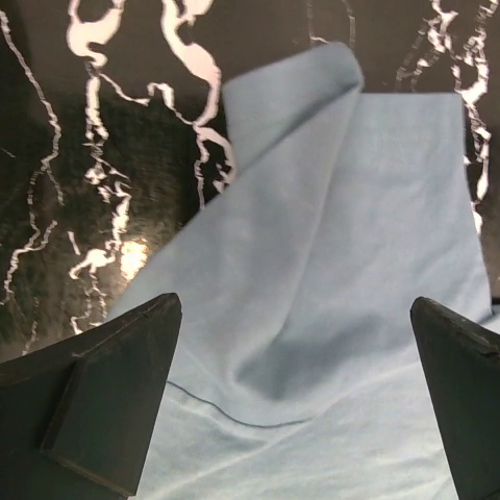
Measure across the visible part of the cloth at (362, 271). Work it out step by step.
Physical size ~ 18.3 cm
Opposite edges: (141, 271), (484, 271)
Size in the image = 484 - 141 = 343 px
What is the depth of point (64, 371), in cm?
7.8
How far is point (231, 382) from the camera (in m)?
0.189
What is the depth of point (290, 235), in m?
0.194
